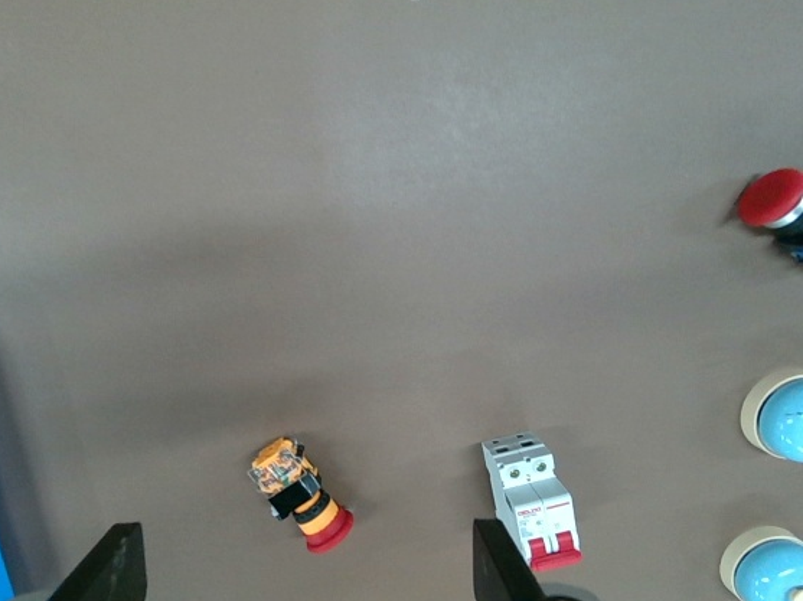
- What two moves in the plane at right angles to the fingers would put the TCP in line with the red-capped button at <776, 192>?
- right 10.9 in / up 4.8 in
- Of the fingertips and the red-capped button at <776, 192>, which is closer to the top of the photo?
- the red-capped button at <776, 192>
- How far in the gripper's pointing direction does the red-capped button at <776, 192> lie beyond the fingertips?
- 7.4 in
